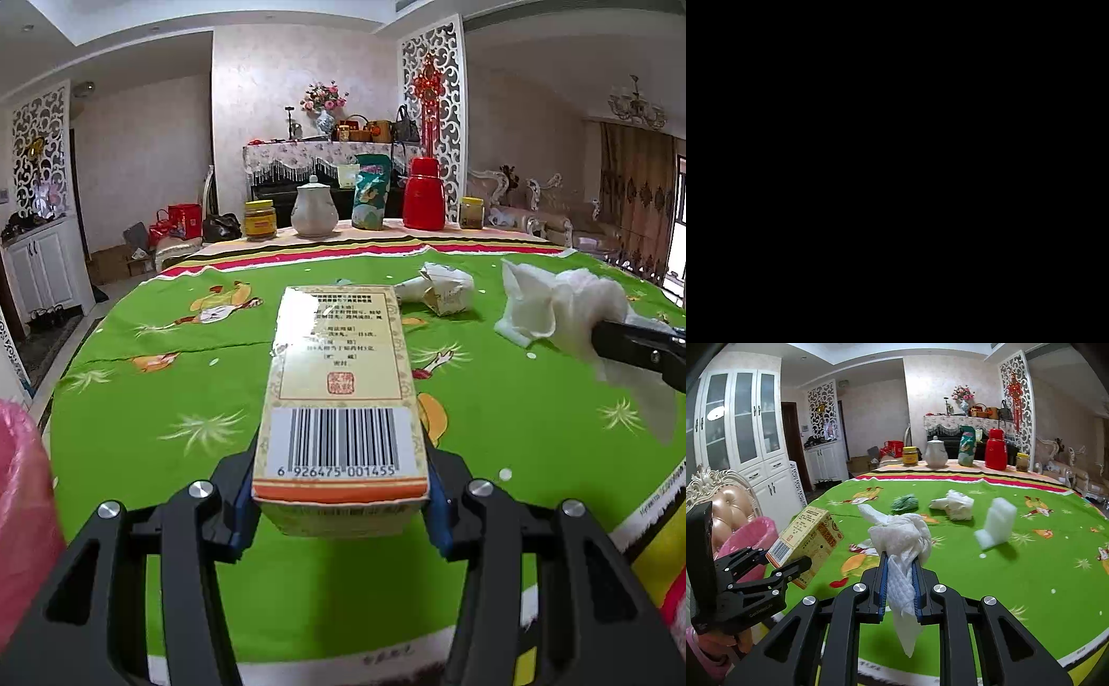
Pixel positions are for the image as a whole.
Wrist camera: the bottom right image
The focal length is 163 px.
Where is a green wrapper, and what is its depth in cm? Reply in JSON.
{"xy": [905, 503], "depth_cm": 42.6}
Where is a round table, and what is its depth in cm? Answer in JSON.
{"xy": [1029, 581], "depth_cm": 18.9}
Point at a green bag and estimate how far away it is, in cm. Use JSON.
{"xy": [967, 447], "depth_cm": 78.2}
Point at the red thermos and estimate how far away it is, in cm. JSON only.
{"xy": [996, 450], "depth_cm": 72.4}
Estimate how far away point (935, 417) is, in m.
2.122
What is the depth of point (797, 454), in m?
2.751
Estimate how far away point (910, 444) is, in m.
2.779
